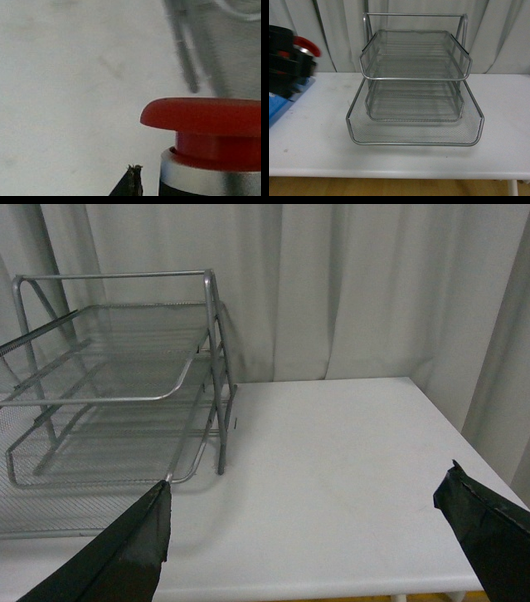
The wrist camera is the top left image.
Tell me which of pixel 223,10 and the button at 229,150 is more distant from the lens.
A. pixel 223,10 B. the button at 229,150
A.
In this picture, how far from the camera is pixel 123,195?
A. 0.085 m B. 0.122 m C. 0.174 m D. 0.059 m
A.
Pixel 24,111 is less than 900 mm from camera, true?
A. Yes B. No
A.
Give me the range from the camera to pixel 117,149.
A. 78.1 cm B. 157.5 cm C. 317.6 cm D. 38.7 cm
D.
